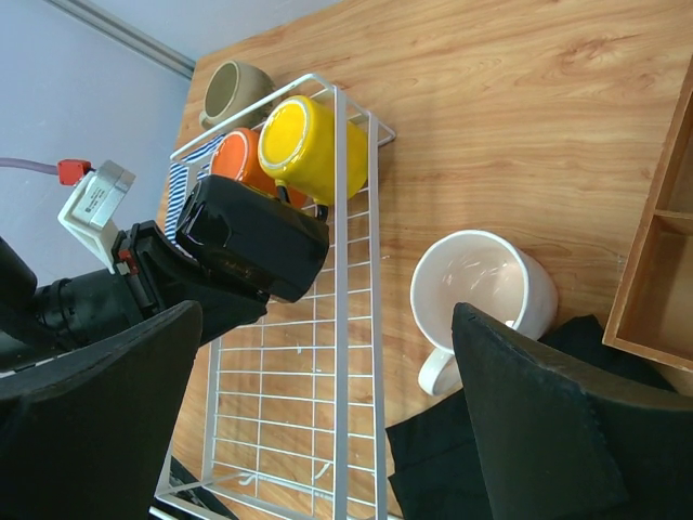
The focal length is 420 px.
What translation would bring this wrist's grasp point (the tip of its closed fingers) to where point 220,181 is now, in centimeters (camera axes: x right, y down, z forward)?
(-8.7, -7.7, 17.1)

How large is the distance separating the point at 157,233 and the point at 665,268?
14.89 inches

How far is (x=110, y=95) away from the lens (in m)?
0.800

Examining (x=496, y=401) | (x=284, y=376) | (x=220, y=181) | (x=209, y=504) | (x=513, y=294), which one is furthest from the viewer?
(x=209, y=504)

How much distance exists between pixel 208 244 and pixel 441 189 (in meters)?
0.235

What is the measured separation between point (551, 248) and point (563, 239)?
1.1 centimetres

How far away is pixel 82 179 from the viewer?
28.4cm

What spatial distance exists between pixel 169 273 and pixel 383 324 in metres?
0.216

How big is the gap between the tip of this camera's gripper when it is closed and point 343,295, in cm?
19.9

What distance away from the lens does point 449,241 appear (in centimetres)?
31.0

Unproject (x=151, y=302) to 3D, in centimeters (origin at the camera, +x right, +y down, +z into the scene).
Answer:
(-14.8, 3.5, 32.4)

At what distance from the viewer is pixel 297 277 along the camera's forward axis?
13.96 inches

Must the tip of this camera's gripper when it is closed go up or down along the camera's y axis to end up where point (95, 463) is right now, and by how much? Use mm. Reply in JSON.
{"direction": "down", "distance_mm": 23}

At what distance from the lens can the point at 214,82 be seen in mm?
609

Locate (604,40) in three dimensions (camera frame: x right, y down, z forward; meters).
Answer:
(0.219, -0.181, 0.349)

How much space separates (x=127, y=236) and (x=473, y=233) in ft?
0.869

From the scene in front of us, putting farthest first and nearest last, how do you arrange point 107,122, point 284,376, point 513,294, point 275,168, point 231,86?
point 107,122 → point 231,86 → point 284,376 → point 275,168 → point 513,294

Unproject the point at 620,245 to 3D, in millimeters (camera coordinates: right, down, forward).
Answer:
(208, -9, 312)

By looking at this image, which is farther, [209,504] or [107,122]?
[107,122]

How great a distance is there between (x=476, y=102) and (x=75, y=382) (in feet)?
1.390

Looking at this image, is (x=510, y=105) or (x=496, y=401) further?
(x=510, y=105)

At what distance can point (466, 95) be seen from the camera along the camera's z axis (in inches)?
16.82

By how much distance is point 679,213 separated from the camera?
255 mm

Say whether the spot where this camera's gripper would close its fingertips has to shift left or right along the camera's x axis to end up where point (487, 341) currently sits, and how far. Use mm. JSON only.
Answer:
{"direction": "right", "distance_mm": 46}

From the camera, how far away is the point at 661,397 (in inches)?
2.66

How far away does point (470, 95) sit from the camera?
1.389 feet

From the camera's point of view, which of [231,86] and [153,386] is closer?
[153,386]
